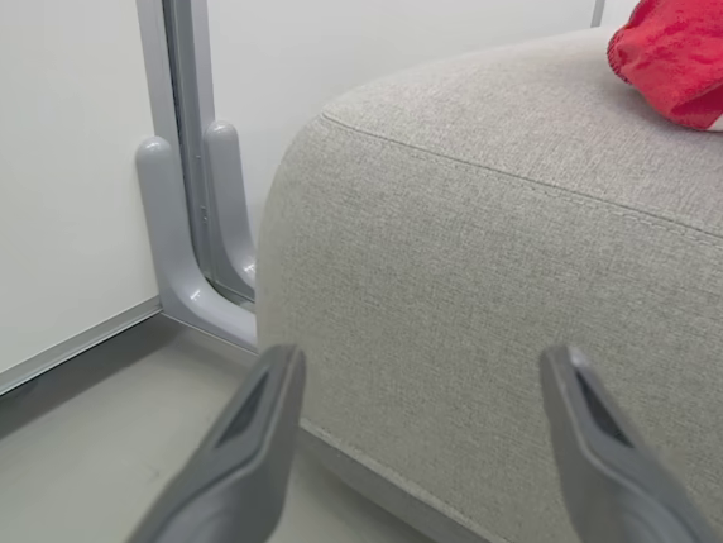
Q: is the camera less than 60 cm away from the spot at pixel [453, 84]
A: yes
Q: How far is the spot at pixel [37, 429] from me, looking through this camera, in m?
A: Looks like 0.627 m.
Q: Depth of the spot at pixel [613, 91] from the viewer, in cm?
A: It's about 34.9 cm away.
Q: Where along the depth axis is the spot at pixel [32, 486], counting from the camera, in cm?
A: Somewhere near 56.6 cm.
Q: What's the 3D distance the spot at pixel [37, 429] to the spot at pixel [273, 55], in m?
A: I'd say 0.453 m.
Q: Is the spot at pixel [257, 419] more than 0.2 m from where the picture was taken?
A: no
